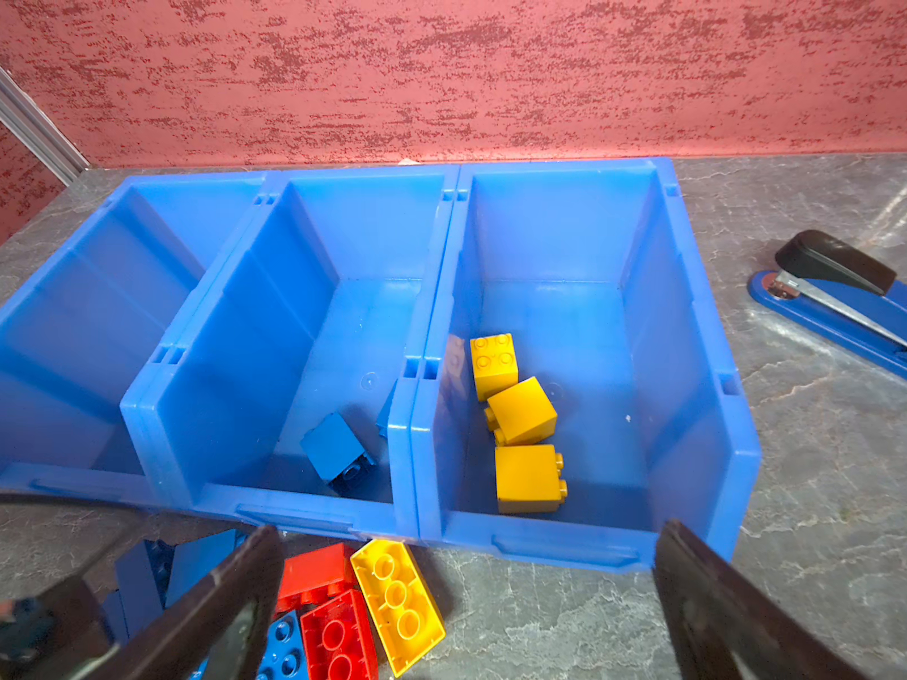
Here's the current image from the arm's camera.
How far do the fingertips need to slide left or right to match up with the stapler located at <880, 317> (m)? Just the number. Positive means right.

+0.297

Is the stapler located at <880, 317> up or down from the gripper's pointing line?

down

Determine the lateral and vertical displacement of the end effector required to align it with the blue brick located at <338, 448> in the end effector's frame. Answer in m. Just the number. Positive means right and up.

-0.088, -0.095

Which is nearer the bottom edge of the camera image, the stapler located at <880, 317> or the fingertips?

the fingertips

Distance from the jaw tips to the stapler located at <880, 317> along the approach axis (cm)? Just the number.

18.8

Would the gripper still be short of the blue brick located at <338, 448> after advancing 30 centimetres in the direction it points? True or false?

false

